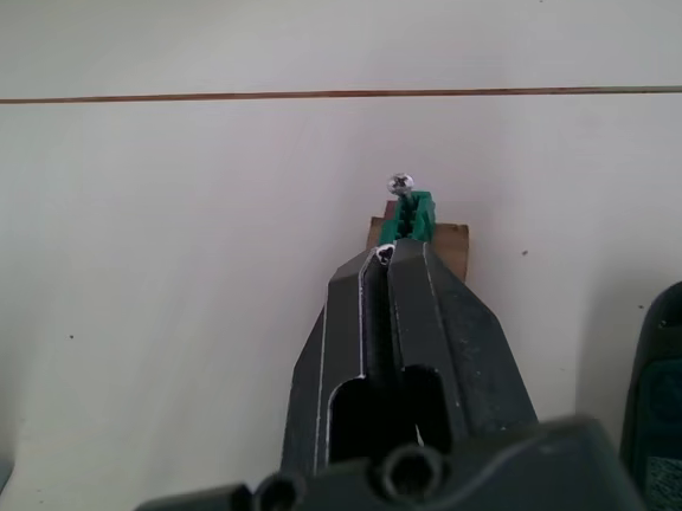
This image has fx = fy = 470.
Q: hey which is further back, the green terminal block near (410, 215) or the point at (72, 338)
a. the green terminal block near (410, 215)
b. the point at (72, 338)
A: b
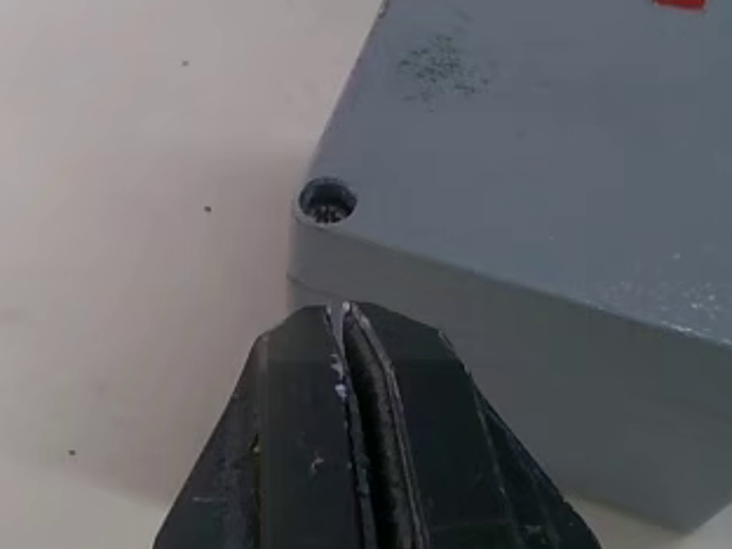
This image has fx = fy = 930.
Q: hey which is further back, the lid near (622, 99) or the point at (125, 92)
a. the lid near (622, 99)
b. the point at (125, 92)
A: b
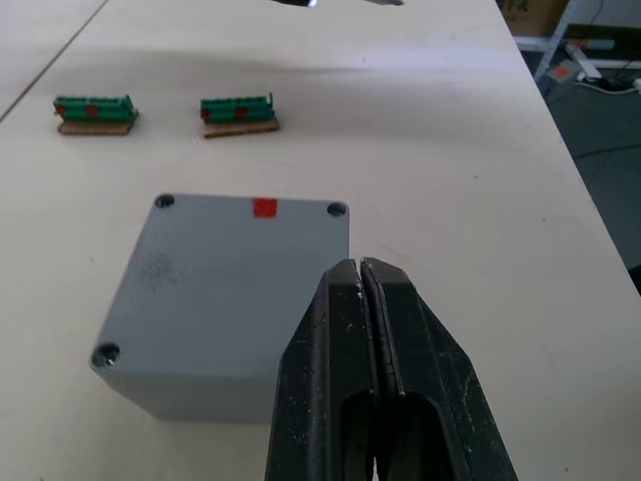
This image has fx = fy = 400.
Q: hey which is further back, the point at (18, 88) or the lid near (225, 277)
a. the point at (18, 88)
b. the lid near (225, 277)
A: a
